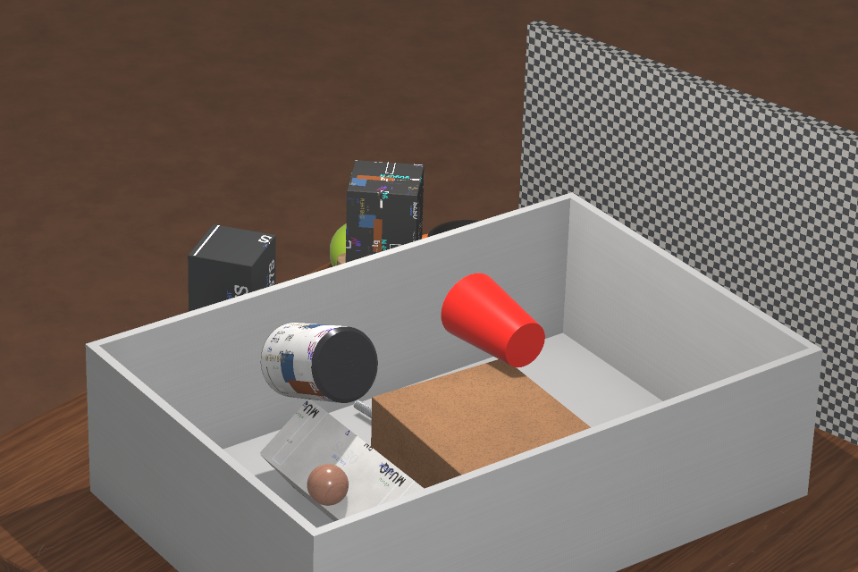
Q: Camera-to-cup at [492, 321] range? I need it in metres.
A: 3.00 m
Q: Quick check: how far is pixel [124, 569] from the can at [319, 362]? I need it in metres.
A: 0.27 m
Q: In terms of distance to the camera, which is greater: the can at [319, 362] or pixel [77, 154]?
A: Pixel [77, 154]
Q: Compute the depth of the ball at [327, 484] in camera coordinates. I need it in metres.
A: 2.81 m
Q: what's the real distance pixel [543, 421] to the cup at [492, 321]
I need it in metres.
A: 0.13 m
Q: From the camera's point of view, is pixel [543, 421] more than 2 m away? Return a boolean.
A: True
